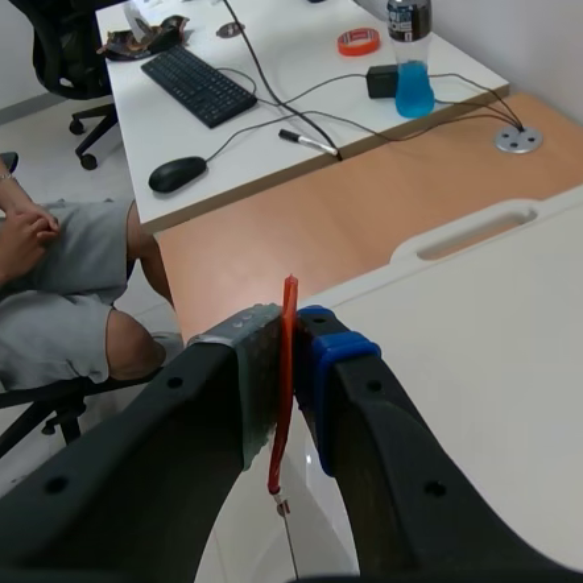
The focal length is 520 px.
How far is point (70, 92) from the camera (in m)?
2.205
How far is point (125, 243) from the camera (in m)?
1.120
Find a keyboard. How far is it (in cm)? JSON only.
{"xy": [205, 91], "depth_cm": 106.7}
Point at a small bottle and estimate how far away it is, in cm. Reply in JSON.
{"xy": [413, 85], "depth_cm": 87.4}
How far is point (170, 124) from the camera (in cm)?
103.3
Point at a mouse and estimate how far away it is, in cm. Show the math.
Position in the image: (169, 177)
Edge pixels: (151, 188), (202, 158)
Size in pixels = sqrt((202 - 151)^2 + (188 - 158)^2) = 59 px
Actual size: about 10.3 cm
Depth = focal length * actual size / size in pixels = 520 * 10.3 / 59 = 90.8 cm
